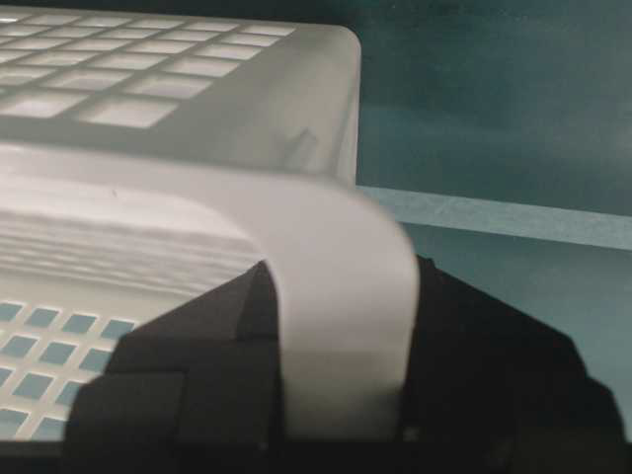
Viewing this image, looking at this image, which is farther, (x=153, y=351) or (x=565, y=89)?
(x=565, y=89)

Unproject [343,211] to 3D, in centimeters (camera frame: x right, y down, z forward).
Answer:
(0.4, -0.4, 8.3)

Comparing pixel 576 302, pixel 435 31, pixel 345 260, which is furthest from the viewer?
pixel 576 302

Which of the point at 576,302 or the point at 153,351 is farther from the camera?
the point at 576,302

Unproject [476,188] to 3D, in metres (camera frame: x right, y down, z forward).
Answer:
(0.049, -0.017, 0.191)

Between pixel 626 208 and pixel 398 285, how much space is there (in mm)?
127

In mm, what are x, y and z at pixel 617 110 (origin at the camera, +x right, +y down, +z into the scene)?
(81, -36, 171)

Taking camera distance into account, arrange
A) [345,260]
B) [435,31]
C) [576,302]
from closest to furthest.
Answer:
[345,260], [435,31], [576,302]

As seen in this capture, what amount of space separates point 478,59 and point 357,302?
0.354 feet

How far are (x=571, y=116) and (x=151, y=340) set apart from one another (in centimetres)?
13.2

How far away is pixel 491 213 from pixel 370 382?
0.376 ft

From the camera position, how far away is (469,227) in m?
0.199

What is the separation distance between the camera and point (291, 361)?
9.3 cm

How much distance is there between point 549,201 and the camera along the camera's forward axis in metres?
0.189

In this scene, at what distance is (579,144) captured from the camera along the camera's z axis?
0.178 meters

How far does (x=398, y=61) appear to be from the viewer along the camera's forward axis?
176mm

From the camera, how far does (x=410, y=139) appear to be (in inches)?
7.38

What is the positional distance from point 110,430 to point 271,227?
0.033m

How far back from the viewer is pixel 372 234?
0.276 ft

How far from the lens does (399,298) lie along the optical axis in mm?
88

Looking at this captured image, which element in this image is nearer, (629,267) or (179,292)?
(629,267)

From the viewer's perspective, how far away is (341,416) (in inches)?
3.80
